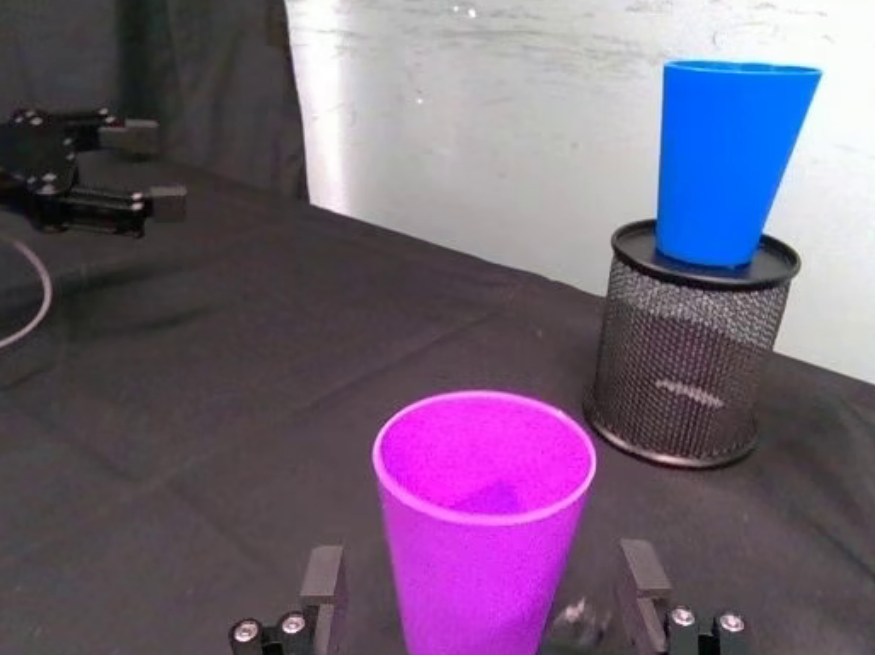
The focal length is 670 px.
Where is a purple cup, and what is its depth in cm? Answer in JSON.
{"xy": [487, 472], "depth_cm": 23.2}
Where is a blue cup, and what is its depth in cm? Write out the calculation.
Position in the image: (732, 114)
Edge pixels: (661, 161), (785, 167)
Size in pixels = sqrt((785 - 661)**2 + (167 - 161)**2) = 124 px
Physical size ~ 5.0 cm
Distance = focal length * physical size / size in pixels = 670 * 5.0 / 124 = 27.0 cm
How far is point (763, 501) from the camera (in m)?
0.300
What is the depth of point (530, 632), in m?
0.203
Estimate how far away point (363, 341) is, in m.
0.432
